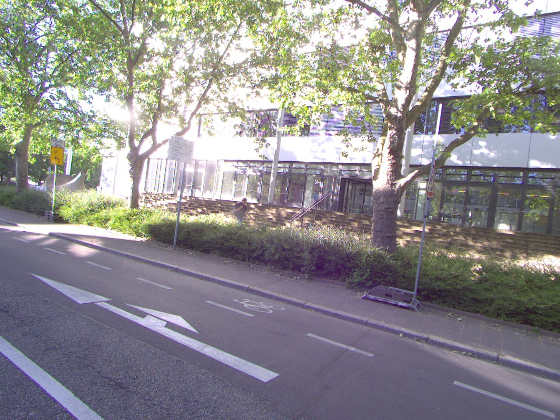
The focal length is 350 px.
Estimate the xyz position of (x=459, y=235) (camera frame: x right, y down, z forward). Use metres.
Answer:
(7.49, 1.01, 14.42)

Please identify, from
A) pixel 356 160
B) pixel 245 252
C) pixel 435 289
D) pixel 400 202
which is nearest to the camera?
pixel 435 289

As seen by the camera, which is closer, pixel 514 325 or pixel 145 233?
pixel 514 325

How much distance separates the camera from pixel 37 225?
13.8 metres

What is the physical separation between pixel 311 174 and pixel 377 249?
15.7 m

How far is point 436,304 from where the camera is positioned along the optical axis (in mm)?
7390

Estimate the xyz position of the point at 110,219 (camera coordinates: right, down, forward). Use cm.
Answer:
(-674, 38, 1368)

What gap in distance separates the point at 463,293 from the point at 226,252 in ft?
21.1

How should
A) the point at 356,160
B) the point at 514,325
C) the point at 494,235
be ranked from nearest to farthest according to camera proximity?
the point at 514,325
the point at 494,235
the point at 356,160

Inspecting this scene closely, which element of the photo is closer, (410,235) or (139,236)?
(139,236)

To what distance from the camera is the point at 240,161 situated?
27090mm

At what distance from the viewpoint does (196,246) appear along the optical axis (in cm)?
1106

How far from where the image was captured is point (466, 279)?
24.7ft

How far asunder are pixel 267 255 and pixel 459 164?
46.8ft

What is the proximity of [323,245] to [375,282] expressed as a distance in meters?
1.52

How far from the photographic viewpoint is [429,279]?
7612 mm

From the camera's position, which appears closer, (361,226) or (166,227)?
(166,227)

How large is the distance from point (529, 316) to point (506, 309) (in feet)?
1.26

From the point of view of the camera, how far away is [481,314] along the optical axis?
23.0 ft

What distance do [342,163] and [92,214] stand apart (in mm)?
14646

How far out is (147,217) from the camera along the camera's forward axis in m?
13.6

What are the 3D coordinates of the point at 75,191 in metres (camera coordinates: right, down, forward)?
(-10.71, -0.90, 18.06)

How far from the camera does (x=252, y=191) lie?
3099 centimetres
